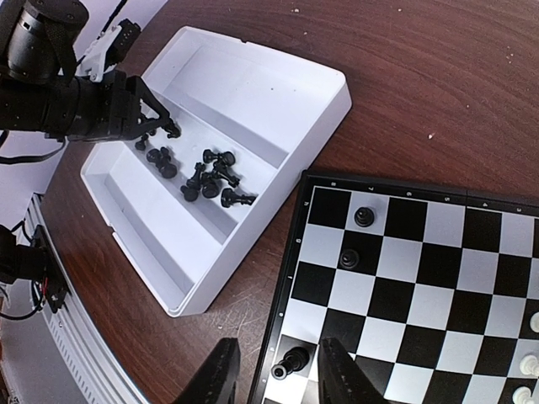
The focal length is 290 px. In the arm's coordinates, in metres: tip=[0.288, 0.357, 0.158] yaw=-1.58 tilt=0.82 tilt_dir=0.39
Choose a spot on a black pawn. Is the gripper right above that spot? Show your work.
Black pawn: at (295, 361)
Spot straight below the gripper: (342, 318)
Offset right in the picture ≈ -0.036 m
Offset up in the picture ≈ -0.033 m
Picture right, in the arm's axes = (cos(yaw), sin(yaw)) = (cos(-1.58), sin(-1.58)) = (-0.009, -1.000)
Picture up, in the arm's axes = (-sin(yaw), cos(yaw)) = (1.000, -0.009)
Move = offset right × picture right + offset up × picture up = -0.036 × (-0.009, -1.000) + (-0.033) × (1.000, -0.009) = (-0.033, 0.036) m
Goal = tip + move = (0.288, 0.357) + (-0.033, 0.036) = (0.255, 0.393) m
Distance to move = √((-0.033)² + 0.036²) = 0.049 m
Lined up (within 0.02 m)? 0.049 ≥ 0.02, so no
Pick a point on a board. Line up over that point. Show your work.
Board: at (434, 307)
Spot straight below the gripper: (342, 318)
Offset right in the picture ≈ 0.071 m
Offset up in the picture ≈ 0.003 m
Picture right, in the arm's axes = (cos(yaw), sin(yaw)) = (cos(-1.58), sin(-1.58)) = (-0.009, -1.000)
Picture up, in the arm's axes = (-sin(yaw), cos(yaw)) = (1.000, -0.009)
Move = offset right × picture right + offset up × picture up = 0.071 × (-0.009, -1.000) + 0.003 × (1.000, -0.009) = (0.002, -0.071) m
Goal = tip + move = (0.288, 0.357) + (0.002, -0.071) = (0.290, 0.286) m
Distance to move = √(0.002² + (-0.071)²) = 0.071 m
Lined up before the move (within 0.02 m)? 0.071 ≥ 0.02, so no
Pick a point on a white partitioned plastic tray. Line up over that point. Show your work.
White partitioned plastic tray: at (268, 105)
Spot straight below the gripper: (342, 318)
Offset right in the picture ≈ -0.064 m
Offset up in the picture ≈ 0.214 m
Picture right, in the arm's axes = (cos(yaw), sin(yaw)) = (cos(-1.58), sin(-1.58)) = (-0.009, -1.000)
Picture up, in the arm's axes = (-sin(yaw), cos(yaw)) = (1.000, -0.009)
Move = offset right × picture right + offset up × picture up = -0.064 × (-0.009, -1.000) + 0.214 × (1.000, -0.009) = (0.215, 0.062) m
Goal = tip + move = (0.288, 0.357) + (0.215, 0.062) = (0.503, 0.419) m
Distance to move = √(0.215² + 0.062²) = 0.224 m
Lined up before the move (within 0.02 m)? 0.224 ≥ 0.02, so no
